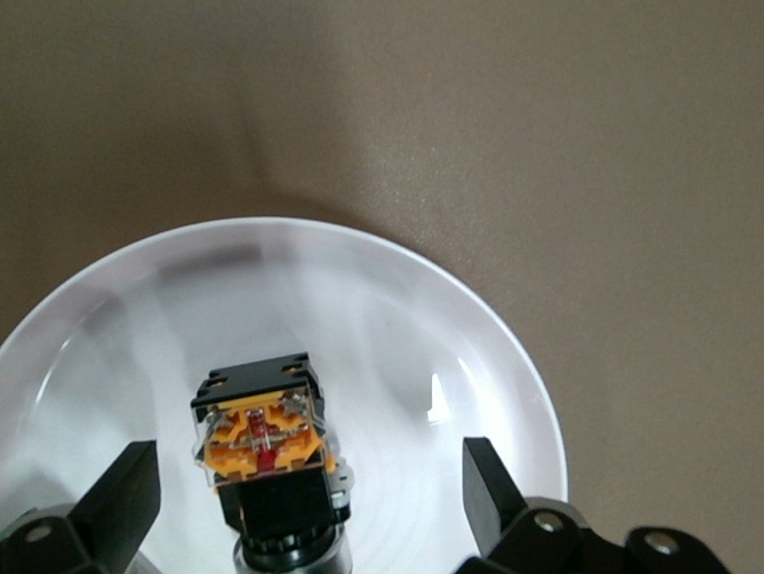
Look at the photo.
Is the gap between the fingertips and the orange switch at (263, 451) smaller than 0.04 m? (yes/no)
Yes
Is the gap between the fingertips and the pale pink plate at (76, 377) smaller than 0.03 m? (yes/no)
No
